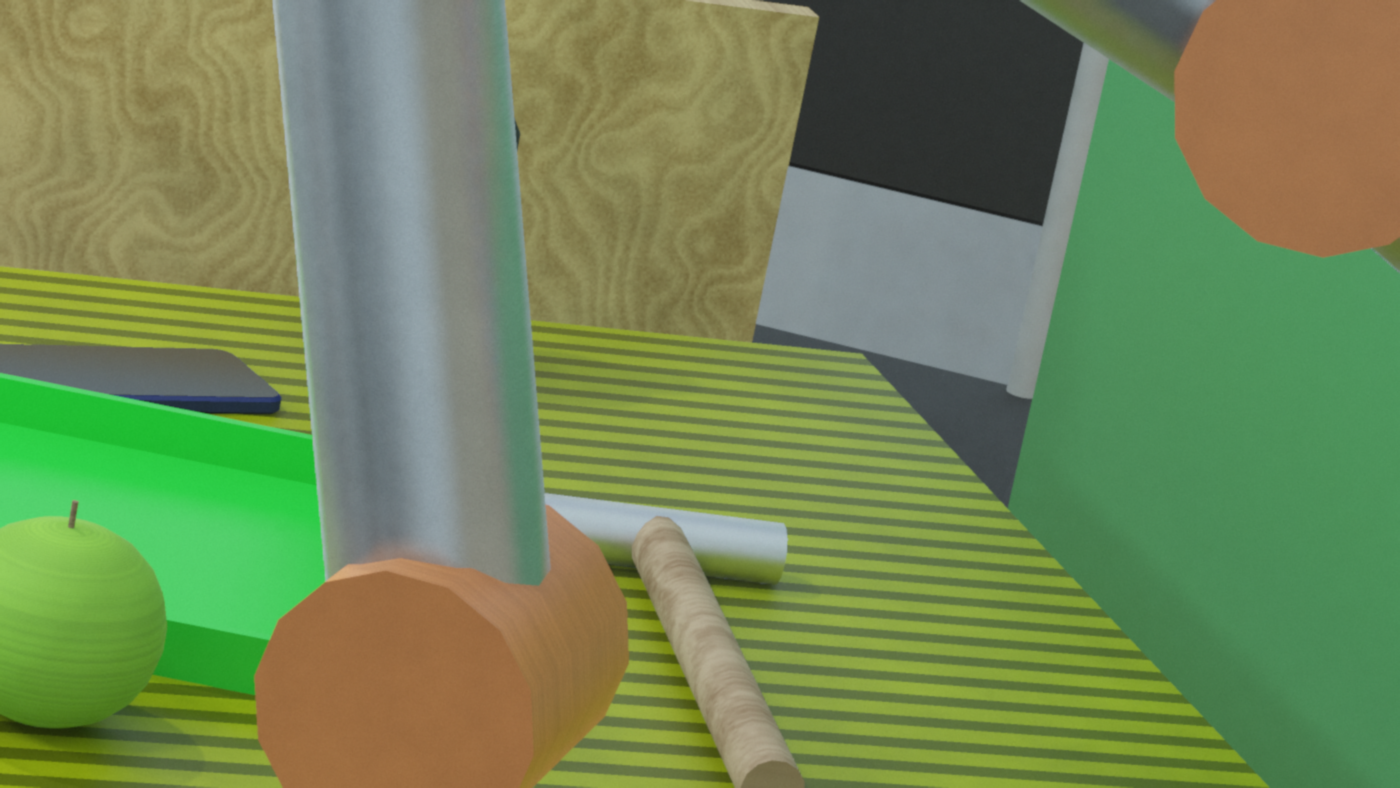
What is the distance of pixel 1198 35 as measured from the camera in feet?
4.630

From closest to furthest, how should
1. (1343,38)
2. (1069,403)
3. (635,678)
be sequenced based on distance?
(1343,38) < (635,678) < (1069,403)

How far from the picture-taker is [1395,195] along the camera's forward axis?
4.613 ft

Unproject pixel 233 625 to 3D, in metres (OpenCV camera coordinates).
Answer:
(-0.184, 0.091, 1.871)

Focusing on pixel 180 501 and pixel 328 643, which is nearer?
pixel 328 643

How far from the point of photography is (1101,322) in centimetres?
239.3

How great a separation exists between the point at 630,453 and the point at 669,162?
407mm

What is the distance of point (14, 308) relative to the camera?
87.28 inches

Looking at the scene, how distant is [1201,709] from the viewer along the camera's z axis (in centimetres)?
224.0

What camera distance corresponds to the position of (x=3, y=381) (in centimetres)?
204.4

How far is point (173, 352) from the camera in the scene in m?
2.173

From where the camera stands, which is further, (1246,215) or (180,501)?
(180,501)

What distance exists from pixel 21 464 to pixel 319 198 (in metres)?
0.610

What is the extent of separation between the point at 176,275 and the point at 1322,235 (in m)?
1.188

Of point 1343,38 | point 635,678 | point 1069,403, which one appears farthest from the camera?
point 1069,403

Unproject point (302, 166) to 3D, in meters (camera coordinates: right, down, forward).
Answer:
(-0.119, -0.068, 1.428)

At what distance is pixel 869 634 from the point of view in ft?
6.612

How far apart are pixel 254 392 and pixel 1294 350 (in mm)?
476

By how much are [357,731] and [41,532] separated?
319mm

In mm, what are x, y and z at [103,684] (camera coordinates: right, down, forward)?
(-215, 105, 1715)

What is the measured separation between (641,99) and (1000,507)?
42.7cm

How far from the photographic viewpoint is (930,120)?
13.408 ft
